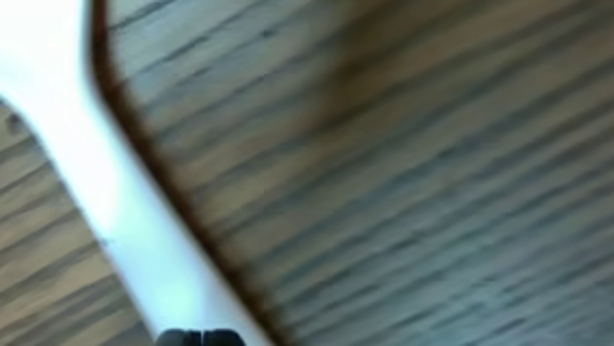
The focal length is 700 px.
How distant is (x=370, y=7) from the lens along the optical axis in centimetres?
11.5

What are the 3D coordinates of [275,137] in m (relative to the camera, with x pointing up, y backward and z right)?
(0.006, -0.122, -0.006)

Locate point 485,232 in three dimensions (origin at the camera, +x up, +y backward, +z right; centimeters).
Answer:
(-1.0, -12.9, 3.0)

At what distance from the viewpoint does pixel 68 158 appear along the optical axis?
0.388 feet

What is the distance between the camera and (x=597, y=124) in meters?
0.123

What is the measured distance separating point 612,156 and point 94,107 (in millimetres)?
87

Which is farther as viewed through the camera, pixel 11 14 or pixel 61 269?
pixel 61 269

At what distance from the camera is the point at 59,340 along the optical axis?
13.4 centimetres

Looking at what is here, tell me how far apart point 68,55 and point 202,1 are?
0.95 inches

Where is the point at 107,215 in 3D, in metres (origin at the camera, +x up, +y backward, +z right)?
(-0.008, -0.122, -0.036)

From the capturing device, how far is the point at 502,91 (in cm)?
12.1

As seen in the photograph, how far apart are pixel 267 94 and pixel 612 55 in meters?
0.055

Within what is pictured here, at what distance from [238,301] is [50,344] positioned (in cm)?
3.9

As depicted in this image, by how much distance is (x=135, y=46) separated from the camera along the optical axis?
116 millimetres

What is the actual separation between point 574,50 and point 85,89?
80 millimetres

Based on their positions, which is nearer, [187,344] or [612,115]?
[187,344]

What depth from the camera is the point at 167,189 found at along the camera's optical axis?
125 mm

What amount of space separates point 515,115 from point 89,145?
7.2cm

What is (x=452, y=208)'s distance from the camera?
12.7cm

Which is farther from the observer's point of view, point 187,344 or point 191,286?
point 191,286

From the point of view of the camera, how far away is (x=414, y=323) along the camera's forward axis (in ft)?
0.440
